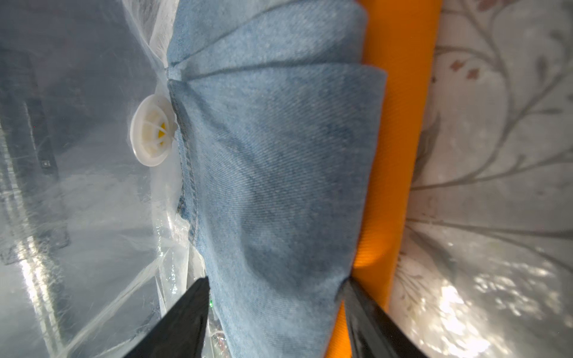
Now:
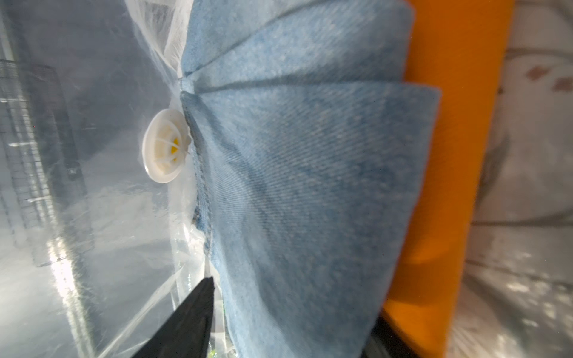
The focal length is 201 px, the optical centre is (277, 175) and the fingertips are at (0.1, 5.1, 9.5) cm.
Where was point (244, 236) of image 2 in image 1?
[231, 208]
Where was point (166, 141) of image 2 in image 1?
[154, 124]
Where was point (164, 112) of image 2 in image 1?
[153, 97]
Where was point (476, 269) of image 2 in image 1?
[419, 225]
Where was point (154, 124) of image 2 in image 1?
[143, 107]
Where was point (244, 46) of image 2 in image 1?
[233, 35]
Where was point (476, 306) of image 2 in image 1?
[420, 257]
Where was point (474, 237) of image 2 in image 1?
[417, 198]
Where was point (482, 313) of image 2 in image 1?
[424, 262]
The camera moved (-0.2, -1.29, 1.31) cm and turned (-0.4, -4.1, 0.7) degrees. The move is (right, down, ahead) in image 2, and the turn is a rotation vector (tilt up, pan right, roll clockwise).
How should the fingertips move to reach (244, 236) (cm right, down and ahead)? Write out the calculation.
Same point in image 1: (231, 208)
Lens distortion: small
Without the rotation = (231, 208) rotated by (0.4, 4.1, -0.7) degrees = (246, 207)
Disparity in y = 207 - 236 = -29 px
Pixels from centre = 207 - 175 = 32 px
Depth = (focal length × move down - pixels from centre × move ahead) / disparity = (201 × (-1.29) - 32 × 1.31) / (-29) = (-259.29 - 41.92) / (-29) = -301.21 / (-29) = 10.4 cm
Right of the camera ≈ -1.7 cm
Down from the camera ≈ 2.9 cm
Offset = (right, down, depth) - fingertips = (-1.7, 2.9, 10.4) - (0.1, 5.1, 9.5) = (-1.8, -2.2, 0.9) cm
Between the fingers? no
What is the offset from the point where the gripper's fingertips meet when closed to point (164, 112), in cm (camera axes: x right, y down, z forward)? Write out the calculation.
Same point in image 1: (153, 97)
Lens distortion: small, but non-square pixels can throw off triangulation
Estimated depth ≈ 14.6 cm
Right of the camera ≈ -8.2 cm
Down from the camera ≈ -4.3 cm
Offset = (right, down, depth) - fingertips = (-8.2, -4.3, 14.6) - (0.1, 5.1, 9.5) = (-8.3, -9.4, 5.1) cm
Between the fingers? no
